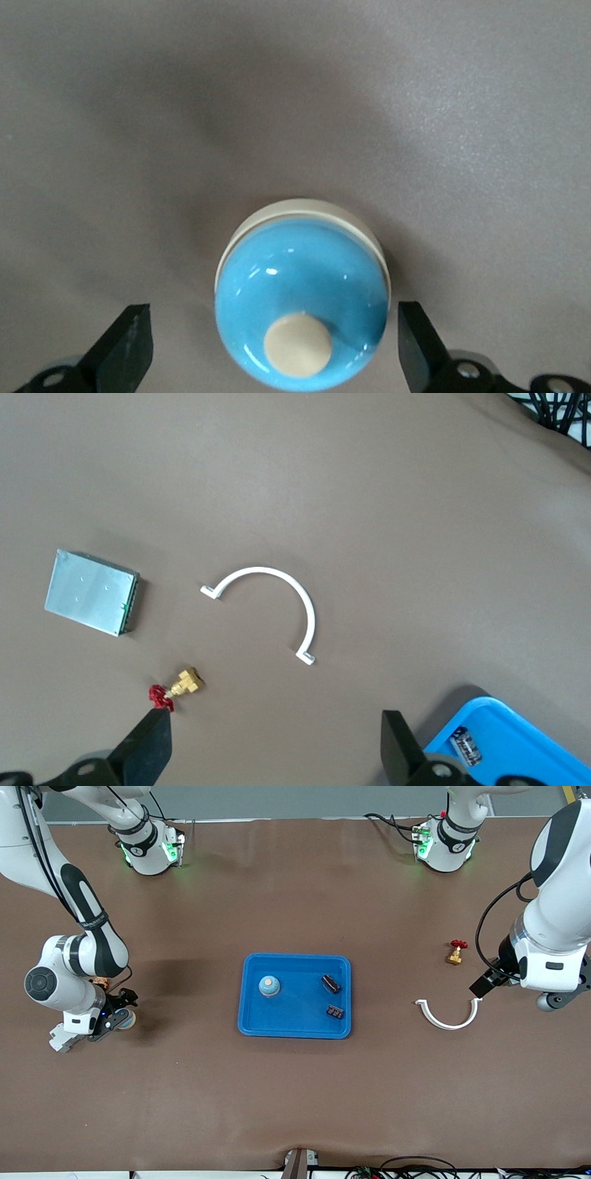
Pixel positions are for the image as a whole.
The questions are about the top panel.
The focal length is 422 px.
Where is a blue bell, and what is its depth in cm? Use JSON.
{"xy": [302, 292], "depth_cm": 12.1}
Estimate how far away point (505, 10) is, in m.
0.137
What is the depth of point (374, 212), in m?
0.153
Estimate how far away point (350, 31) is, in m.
0.141
